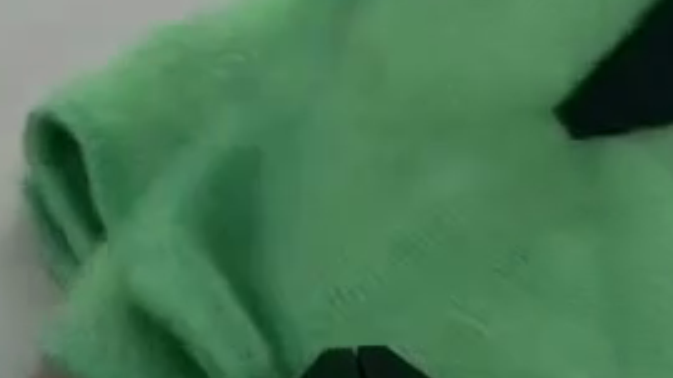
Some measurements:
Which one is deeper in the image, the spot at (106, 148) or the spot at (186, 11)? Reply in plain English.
The spot at (186, 11) is the farther one.

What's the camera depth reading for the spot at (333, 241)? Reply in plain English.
The spot at (333, 241) sits about 13 centimetres away.

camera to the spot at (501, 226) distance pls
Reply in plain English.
Around 15 centimetres.

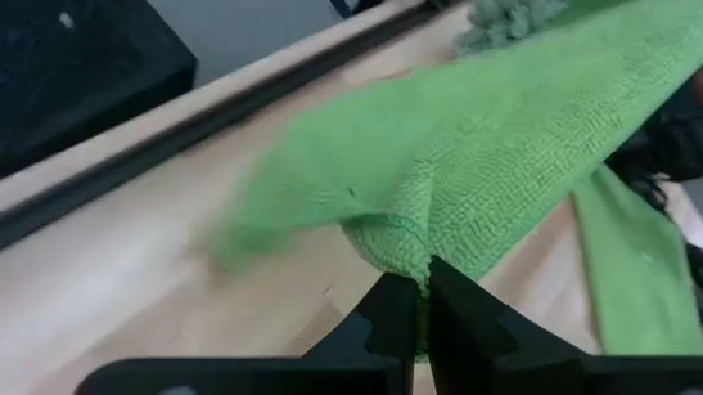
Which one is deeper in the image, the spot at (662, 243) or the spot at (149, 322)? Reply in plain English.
The spot at (662, 243) is the farther one.

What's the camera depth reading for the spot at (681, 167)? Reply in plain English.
The spot at (681, 167) sits about 53 centimetres away.

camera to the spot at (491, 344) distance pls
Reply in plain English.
Around 6 centimetres.

